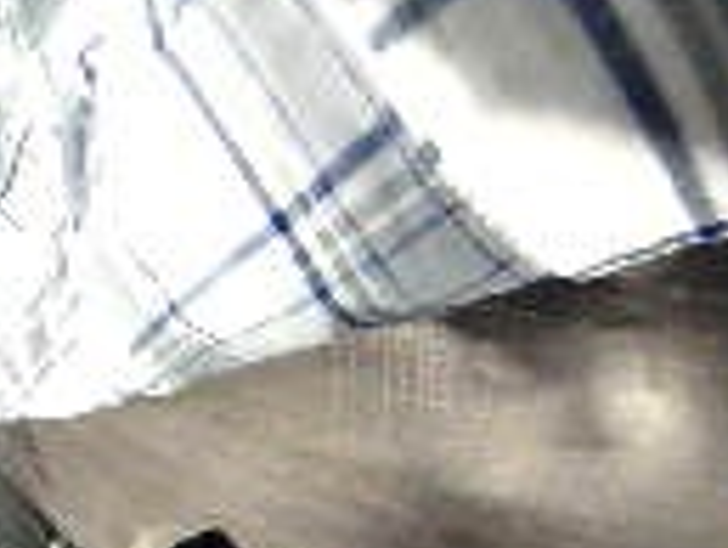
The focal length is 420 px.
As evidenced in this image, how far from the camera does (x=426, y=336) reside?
101 millimetres

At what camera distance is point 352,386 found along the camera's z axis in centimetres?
11.6

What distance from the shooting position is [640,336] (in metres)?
0.080

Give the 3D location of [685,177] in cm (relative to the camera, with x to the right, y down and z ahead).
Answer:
(2.7, -0.8, 3.0)

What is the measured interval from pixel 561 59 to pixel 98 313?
115mm

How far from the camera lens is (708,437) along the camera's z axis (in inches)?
3.08

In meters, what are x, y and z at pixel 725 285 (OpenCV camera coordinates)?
(0.072, 0.001, 0.070)

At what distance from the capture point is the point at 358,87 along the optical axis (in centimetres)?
4.6

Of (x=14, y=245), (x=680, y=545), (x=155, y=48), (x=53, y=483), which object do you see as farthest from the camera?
(x=53, y=483)

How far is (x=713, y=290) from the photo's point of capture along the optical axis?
0.071m

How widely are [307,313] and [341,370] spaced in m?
0.054

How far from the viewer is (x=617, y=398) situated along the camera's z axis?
0.086m

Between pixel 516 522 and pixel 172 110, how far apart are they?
5.15 inches

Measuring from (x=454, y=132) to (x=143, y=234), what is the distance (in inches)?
2.46

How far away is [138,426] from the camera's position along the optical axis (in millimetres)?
180

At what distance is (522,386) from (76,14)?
0.142 metres

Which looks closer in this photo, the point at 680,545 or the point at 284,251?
the point at 284,251

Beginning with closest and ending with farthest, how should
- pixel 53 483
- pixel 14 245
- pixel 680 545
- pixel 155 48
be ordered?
pixel 155 48, pixel 680 545, pixel 14 245, pixel 53 483

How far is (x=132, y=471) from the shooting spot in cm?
20.4

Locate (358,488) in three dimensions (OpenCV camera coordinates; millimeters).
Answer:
(-1, 70, 129)

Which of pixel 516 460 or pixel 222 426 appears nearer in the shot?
pixel 516 460

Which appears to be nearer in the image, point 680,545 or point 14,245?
point 680,545

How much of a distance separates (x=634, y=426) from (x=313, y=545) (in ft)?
0.428
